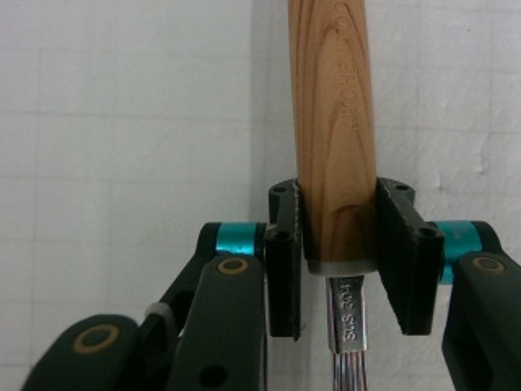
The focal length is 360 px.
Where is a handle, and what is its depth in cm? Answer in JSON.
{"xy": [328, 44], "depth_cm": 8.0}
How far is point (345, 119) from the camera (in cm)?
7.8
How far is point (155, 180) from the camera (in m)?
0.120
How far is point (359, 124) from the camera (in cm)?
7.9
